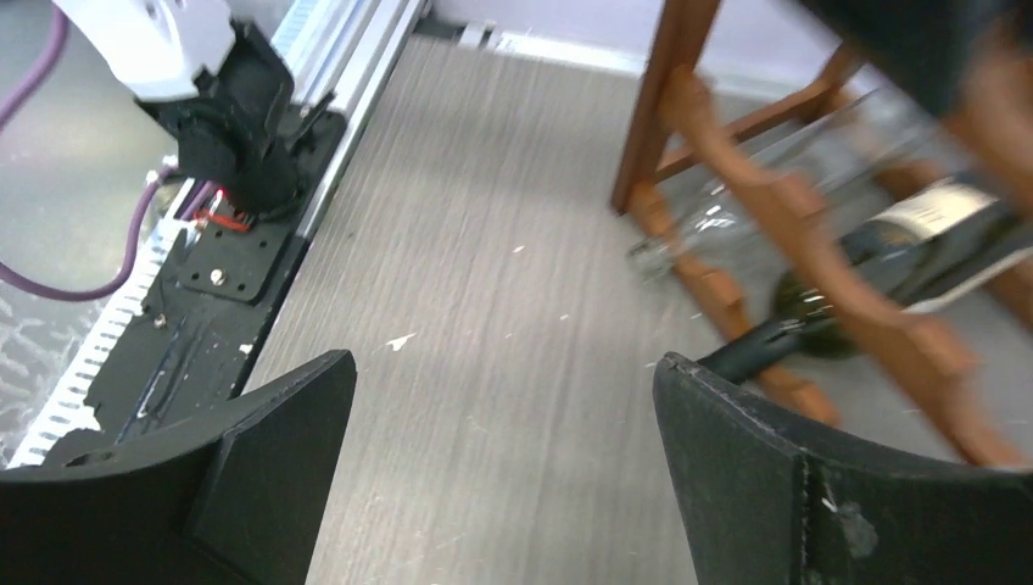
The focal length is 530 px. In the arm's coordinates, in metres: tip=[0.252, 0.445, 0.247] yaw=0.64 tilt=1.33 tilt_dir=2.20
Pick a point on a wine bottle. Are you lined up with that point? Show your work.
Wine bottle: pixel (948, 238)
Where the gripper would land if lowered vertically: (490, 477)
Gap right in the image ≈ 0.295 m
Gap up in the image ≈ 0.135 m
Image right, in the arm's axes = (cos(yaw), sin(yaw)) = (cos(0.64), sin(0.64)) = (0.802, 0.597)
Image up, in the arm's axes = (-sin(yaw), cos(yaw)) = (-0.597, 0.802)
Move = gap right · image right + gap up · image up = 0.295 · (0.802, 0.597) + 0.135 · (-0.597, 0.802) = (0.156, 0.284) m
New position = tip + move = (0.252, 0.445) + (0.156, 0.284) = (0.408, 0.729) m
Distance to move = √(0.156² + 0.284²) = 0.324 m
Lined up (within 0.02 m)? 0.324 ≥ 0.02, so no
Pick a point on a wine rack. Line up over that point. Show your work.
Wine rack: pixel (909, 341)
Where the gripper would land if lowered vertically: (490, 477)
Gap right in the image ≈ 0.193 m
Gap up in the image ≈ 0.040 m
Image right, in the arm's axes = (cos(yaw), sin(yaw)) = (cos(0.64), sin(0.64)) = (0.802, 0.597)
Image up, in the arm's axes = (-sin(yaw), cos(yaw)) = (-0.597, 0.802)
Move = gap right · image right + gap up · image up = 0.193 · (0.802, 0.597) + 0.040 · (-0.597, 0.802) = (0.131, 0.147) m
New position = tip + move = (0.252, 0.445) + (0.131, 0.147) = (0.383, 0.592) m
Distance to move = √(0.131² + 0.147²) = 0.197 m
Already lined up (within 0.02 m)? 0.197 ≥ 0.02, so no
